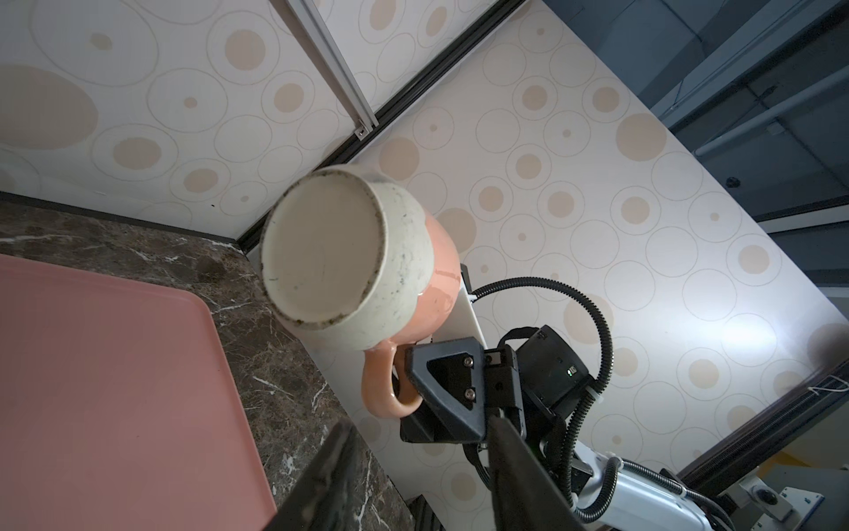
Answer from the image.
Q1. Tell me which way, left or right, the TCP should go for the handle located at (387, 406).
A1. left

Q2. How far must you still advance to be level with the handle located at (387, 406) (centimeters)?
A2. 4.5 cm

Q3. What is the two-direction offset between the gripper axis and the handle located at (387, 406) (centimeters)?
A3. 1.6 cm left / 4.2 cm down

